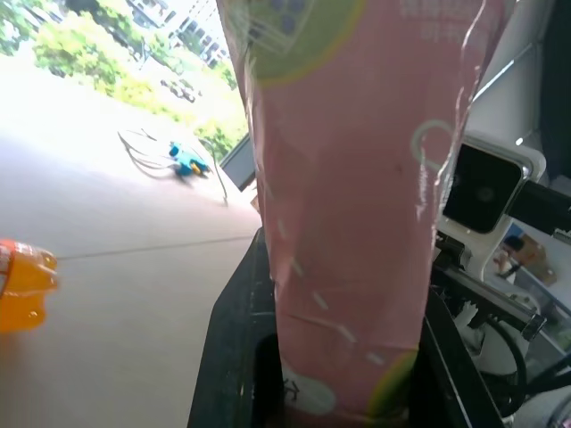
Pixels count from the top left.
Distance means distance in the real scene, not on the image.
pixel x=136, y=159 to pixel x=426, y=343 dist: 63 centimeters.
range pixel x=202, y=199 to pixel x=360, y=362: 65 centimeters.
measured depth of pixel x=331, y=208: 6 centimeters.
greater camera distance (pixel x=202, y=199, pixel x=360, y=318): Pixel x=202, y=199.
